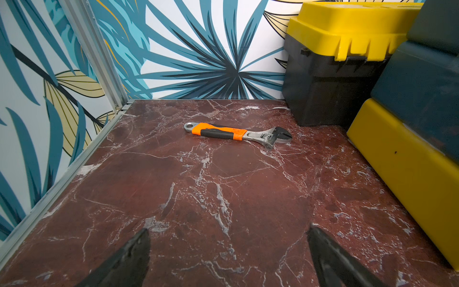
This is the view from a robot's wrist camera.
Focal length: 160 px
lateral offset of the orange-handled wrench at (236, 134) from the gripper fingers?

14 mm right

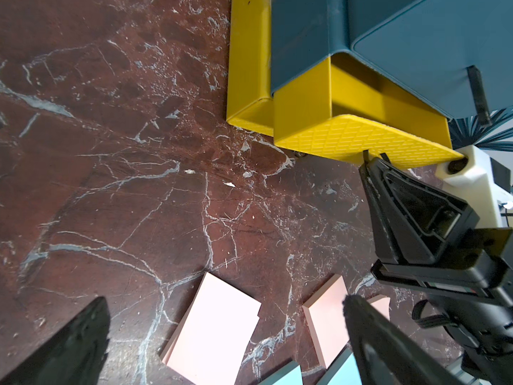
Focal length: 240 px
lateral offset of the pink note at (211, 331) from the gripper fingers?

15 mm left

